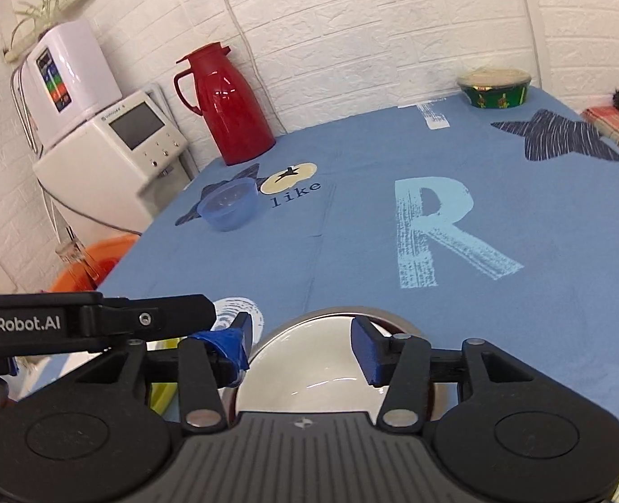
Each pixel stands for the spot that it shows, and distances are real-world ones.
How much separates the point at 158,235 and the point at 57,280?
1.693 ft

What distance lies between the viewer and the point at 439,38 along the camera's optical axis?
1.906 feet

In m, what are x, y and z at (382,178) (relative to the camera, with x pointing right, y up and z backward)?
(0.102, 0.101, -0.455)

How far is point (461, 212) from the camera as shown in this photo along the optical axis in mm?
338

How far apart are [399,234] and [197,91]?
23.52 inches

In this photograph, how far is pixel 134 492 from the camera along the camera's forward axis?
3.6 cm

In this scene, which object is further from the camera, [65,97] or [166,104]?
[166,104]

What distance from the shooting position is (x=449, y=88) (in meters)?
0.65

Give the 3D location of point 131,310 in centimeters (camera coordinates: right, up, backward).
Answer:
(-6.8, -2.3, -11.4)

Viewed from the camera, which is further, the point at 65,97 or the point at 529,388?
the point at 65,97

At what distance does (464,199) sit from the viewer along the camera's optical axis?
35.3 cm

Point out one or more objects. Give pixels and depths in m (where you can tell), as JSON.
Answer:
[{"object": "yellow plate", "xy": [162, 389]}, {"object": "orange basin", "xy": [99, 258]}, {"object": "white appliance", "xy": [117, 157], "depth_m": 0.672}]

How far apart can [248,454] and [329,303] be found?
261 mm

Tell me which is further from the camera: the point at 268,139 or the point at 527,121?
the point at 268,139

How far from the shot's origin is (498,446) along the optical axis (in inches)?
1.77

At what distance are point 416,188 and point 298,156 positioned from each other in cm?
30.4

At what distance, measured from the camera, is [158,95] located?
30.84 inches

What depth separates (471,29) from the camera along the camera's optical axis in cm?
54.7
